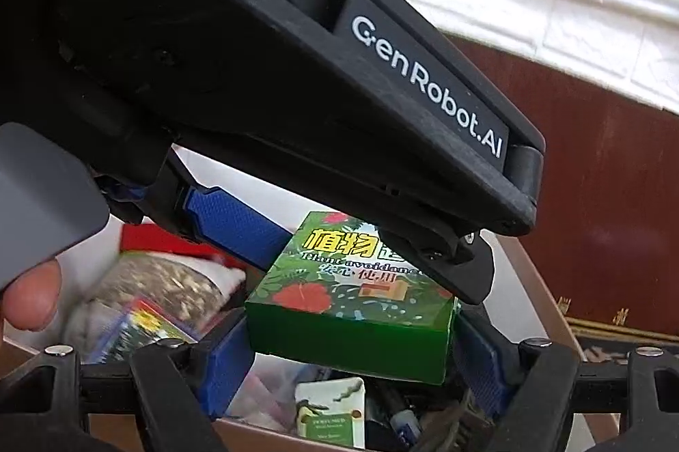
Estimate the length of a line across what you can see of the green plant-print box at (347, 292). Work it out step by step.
True span: about 5.1 cm
Opposite edges: (266, 274), (453, 317)
Span in the image = sqrt((453 - 266)^2 + (317 - 274)^2) = 192 px
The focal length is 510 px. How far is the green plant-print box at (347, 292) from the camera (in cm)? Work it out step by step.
Depth = focal length * true span / span in the image = 510 * 5.1 / 192 = 13.5 cm
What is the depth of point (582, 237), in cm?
44.2
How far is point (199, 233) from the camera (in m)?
0.161
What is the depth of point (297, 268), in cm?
14.0
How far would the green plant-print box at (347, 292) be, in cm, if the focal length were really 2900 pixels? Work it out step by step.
Depth = focal length * true span / span in the image = 2900 * 5.1 / 192 = 77.0 cm
